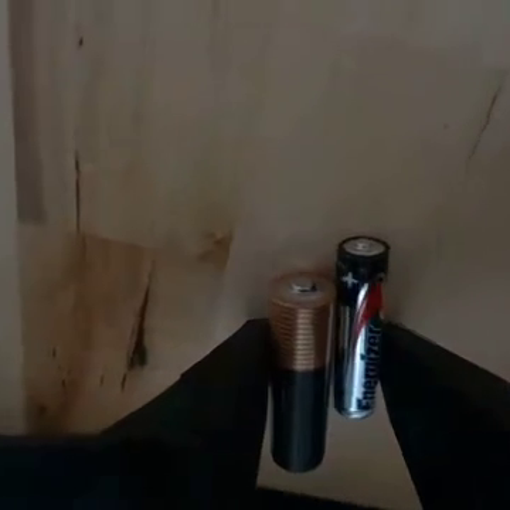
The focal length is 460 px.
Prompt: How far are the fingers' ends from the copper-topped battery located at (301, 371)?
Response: 1.7 centimetres.

